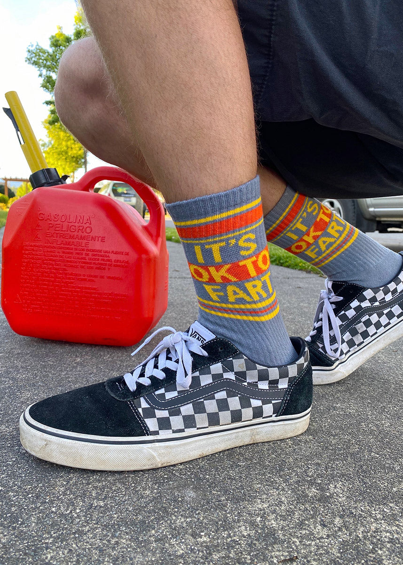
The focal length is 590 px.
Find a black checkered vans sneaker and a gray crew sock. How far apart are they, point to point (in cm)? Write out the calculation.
Black checkered vans sneaker: pixel (173, 407), depth ≈ 58.6 cm
Gray crew sock: pixel (234, 271), depth ≈ 56.6 cm
Offset across the image ≈ 14.8 cm
Depth offset = 58.6 − 56.6 = 2.0 cm
Distance = √(offset across the image² + depth offset²) = √(14.8² + 2.0²) = 14.9 cm
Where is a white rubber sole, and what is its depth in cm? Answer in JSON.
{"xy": [148, 446], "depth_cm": 56.4}
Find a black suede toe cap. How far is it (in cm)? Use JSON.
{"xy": [89, 413], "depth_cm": 57.5}
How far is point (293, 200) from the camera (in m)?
0.766
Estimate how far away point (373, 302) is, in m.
0.767
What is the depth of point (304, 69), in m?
0.541
